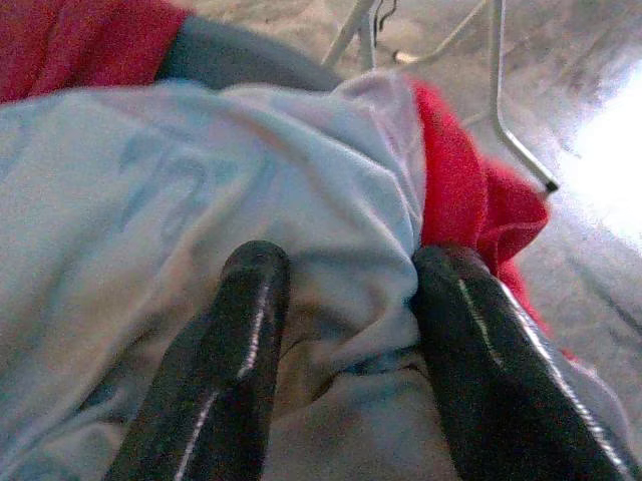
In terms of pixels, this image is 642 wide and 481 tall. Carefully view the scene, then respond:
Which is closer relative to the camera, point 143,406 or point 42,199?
point 143,406

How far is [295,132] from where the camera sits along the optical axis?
10.5cm

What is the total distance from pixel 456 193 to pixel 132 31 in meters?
0.15

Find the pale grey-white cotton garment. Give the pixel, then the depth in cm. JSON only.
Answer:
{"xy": [181, 190], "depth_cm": 10.7}

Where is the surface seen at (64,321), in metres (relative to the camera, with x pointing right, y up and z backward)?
(-0.059, -0.019, -0.092)

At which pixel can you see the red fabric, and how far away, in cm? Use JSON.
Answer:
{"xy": [472, 190], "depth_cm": 10.4}

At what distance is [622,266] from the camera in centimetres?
80.9

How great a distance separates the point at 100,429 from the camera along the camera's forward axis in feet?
0.28

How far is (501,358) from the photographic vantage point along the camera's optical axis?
0.197 ft

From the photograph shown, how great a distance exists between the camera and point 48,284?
3.66 inches

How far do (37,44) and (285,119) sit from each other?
0.407 feet

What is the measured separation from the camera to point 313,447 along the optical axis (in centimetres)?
7.8

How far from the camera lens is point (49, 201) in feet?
0.33

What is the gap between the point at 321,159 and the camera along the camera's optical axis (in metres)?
0.10

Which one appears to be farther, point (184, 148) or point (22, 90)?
point (22, 90)

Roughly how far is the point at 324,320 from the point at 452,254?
0.03m

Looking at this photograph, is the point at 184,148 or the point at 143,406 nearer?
the point at 143,406

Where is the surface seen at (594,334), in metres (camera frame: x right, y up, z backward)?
(0.498, -0.174, -0.726)

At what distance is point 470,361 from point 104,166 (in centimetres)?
10.1
